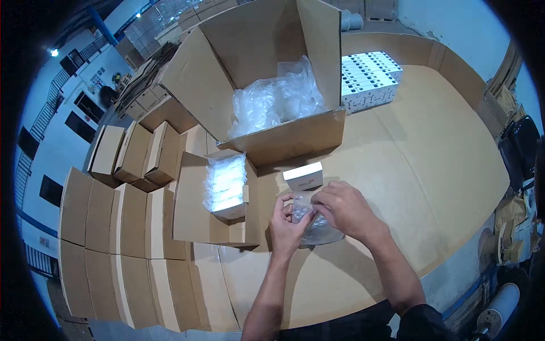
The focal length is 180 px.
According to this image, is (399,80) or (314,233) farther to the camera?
(399,80)

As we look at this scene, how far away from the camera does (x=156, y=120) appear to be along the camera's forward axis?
578 mm

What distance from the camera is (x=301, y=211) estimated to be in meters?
0.370

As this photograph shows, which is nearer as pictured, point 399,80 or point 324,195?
point 324,195

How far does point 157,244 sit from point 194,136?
1.367ft

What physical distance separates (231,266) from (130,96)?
10.903 ft

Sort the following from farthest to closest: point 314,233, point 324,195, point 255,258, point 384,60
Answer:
point 384,60 > point 255,258 > point 314,233 > point 324,195

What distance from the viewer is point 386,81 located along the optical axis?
0.430m

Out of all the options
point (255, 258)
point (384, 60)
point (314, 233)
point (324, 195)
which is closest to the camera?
point (324, 195)

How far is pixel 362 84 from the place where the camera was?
0.443 m

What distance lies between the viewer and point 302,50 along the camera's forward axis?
447 mm

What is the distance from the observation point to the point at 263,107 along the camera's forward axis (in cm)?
51.1

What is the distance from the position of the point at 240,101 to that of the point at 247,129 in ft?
0.285

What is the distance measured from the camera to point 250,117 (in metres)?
0.483

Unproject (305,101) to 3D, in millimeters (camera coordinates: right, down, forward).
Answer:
(78, -257, 534)

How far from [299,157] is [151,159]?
0.518 metres

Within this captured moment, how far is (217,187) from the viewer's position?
398mm

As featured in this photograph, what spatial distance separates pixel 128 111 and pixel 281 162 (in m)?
3.408

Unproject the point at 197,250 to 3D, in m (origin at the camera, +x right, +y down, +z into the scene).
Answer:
(-0.255, 0.213, 0.450)

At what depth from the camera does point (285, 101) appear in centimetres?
52.3

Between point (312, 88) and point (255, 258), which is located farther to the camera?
point (312, 88)

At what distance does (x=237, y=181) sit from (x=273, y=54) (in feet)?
1.354

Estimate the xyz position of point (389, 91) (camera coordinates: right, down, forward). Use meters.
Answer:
(0.360, -0.294, 0.451)
